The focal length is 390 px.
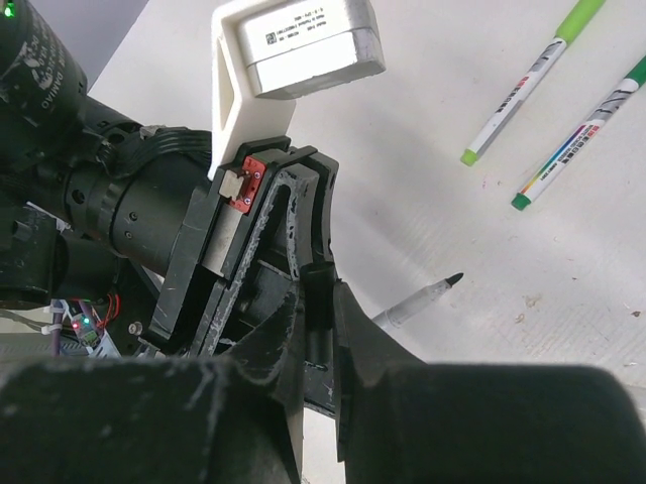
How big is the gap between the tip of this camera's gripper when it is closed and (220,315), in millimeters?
42

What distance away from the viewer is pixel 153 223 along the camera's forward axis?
15.6 cm

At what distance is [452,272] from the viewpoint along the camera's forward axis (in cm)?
27.0

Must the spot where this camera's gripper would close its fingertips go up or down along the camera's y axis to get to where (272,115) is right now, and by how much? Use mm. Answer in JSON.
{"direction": "up", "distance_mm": 65}

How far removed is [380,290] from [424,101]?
0.493 ft

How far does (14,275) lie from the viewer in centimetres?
30.2

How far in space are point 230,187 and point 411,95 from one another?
0.23 metres

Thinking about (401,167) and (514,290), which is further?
(401,167)

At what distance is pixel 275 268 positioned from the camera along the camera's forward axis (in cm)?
15.3

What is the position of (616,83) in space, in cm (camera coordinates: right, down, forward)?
(18.6, -10.3, 24.8)

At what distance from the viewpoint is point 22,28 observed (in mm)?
117

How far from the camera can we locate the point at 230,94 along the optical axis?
0.13 m

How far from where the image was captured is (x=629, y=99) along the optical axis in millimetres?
242

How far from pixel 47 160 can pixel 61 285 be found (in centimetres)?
24.3

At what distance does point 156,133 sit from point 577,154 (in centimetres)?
24.8

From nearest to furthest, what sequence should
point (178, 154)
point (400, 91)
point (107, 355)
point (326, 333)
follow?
point (326, 333)
point (178, 154)
point (400, 91)
point (107, 355)

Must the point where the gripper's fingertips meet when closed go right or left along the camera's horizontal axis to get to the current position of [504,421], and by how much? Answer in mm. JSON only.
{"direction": "right", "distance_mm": 16}

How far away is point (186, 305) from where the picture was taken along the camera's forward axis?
15.4 centimetres

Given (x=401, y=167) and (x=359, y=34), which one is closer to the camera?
(x=359, y=34)

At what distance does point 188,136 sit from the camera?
169mm

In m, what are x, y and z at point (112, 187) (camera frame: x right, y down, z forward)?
(-0.085, -0.023, 0.157)

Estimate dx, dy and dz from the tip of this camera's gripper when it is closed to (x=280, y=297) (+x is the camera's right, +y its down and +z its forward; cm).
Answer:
(-1.7, 0.4, 1.1)

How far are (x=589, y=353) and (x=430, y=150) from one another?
16.7 cm

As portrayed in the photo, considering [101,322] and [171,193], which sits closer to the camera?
[171,193]

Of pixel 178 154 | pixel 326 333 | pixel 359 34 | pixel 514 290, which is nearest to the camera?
pixel 359 34

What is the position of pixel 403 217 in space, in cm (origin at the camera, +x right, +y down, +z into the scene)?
(5.8, -2.0, 29.2)

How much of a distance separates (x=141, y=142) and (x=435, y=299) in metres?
0.20
